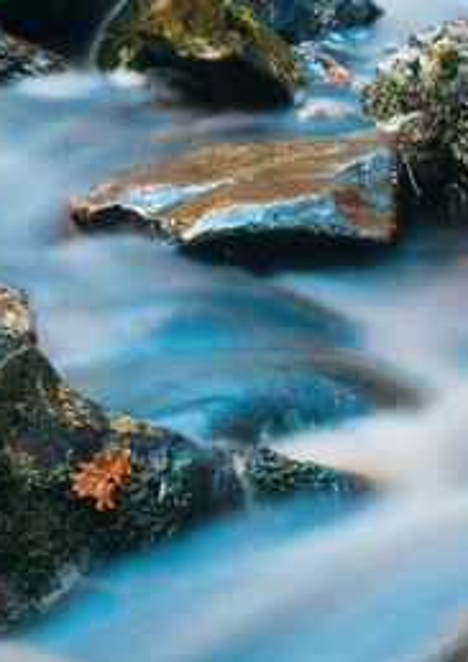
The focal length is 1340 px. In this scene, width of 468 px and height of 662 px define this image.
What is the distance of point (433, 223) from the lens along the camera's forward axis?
5.81 m

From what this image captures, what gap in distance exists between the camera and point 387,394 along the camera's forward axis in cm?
468

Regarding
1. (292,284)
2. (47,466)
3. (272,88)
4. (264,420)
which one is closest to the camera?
(47,466)

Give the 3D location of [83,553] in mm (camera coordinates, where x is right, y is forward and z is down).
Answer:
(-406, 3616, 597)

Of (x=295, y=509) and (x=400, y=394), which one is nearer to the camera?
(x=295, y=509)

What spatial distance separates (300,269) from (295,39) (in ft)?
8.71

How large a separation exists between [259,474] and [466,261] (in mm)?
2012

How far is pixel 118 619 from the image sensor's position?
356 cm

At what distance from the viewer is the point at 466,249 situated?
5.67 metres

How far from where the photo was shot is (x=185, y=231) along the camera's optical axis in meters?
5.57

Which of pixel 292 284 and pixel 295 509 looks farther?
pixel 292 284

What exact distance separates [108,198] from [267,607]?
279 cm

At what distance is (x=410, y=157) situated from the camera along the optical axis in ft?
19.2

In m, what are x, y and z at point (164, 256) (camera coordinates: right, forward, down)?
(-0.29, 5.62, -0.31)

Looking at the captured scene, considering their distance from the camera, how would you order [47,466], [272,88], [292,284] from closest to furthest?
[47,466], [292,284], [272,88]

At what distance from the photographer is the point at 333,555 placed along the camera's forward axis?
3.87 metres

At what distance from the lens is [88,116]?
7242mm

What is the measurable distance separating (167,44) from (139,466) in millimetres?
3854

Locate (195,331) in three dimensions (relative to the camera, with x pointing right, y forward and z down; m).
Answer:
(-0.15, 5.21, 0.00)

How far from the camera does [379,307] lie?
17.4 feet

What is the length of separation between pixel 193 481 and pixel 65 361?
1.35m

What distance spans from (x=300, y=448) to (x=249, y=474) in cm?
41
